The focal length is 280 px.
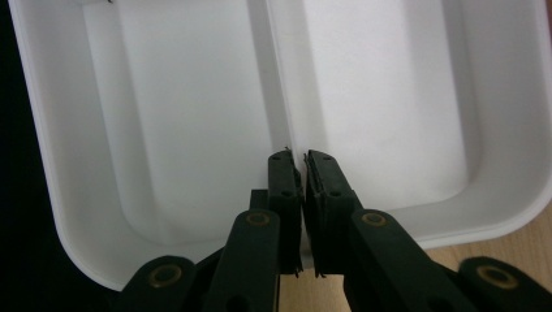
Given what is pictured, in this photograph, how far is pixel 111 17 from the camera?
0.551ft

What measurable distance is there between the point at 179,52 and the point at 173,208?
0.313ft

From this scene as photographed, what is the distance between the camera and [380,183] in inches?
6.82

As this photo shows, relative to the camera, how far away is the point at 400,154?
171mm

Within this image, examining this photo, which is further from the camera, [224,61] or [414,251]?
[224,61]

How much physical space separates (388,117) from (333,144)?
0.04m

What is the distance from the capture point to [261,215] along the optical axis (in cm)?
7.3

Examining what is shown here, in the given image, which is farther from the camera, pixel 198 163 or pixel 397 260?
pixel 198 163

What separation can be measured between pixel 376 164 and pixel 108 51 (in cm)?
17.6

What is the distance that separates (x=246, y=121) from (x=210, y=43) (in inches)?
2.02

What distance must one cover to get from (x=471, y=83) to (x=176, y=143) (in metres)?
0.18

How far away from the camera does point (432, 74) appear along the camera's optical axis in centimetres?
16.6

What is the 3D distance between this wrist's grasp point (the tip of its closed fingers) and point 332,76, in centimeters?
8.2

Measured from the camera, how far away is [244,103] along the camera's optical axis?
0.17 metres

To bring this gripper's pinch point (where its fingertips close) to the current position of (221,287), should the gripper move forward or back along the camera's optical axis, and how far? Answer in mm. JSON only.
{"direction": "back", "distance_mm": 61}

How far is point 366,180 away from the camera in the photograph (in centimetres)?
17.3

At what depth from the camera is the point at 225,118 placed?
0.17 m

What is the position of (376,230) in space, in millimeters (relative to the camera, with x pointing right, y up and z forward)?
(24, -18, 67)

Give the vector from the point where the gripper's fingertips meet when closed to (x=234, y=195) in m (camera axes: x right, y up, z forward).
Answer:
(-0.034, -0.018, 0.062)

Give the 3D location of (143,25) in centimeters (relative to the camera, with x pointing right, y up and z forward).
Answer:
(-7.9, 7.8, 16.8)

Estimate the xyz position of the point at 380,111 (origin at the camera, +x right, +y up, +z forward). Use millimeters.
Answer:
(63, 27, 169)

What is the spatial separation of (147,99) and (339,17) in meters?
0.12

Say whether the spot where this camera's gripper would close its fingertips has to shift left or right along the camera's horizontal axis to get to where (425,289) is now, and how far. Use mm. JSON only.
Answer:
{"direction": "right", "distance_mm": 18}

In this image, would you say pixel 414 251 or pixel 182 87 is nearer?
pixel 414 251

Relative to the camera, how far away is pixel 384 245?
0.206 ft
